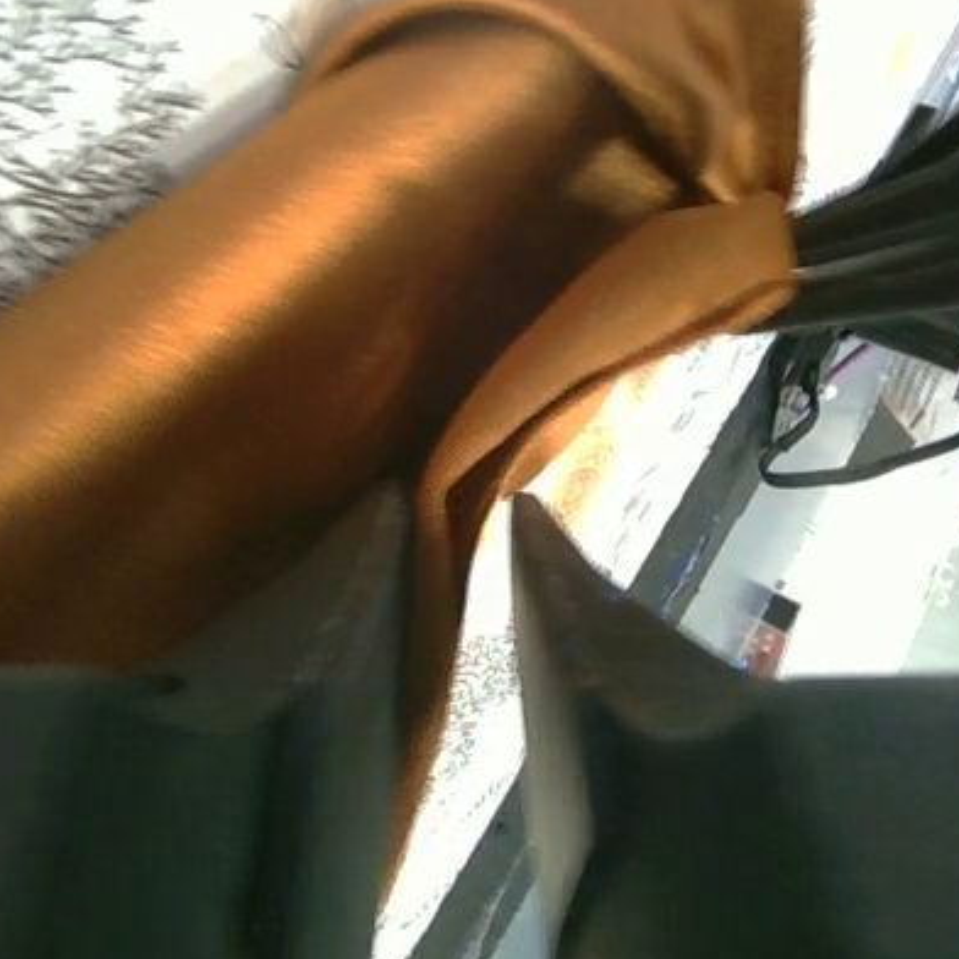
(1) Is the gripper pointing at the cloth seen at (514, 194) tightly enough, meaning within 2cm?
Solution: no
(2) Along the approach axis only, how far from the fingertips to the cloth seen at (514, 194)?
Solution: 2.4cm
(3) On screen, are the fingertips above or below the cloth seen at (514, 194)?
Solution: below
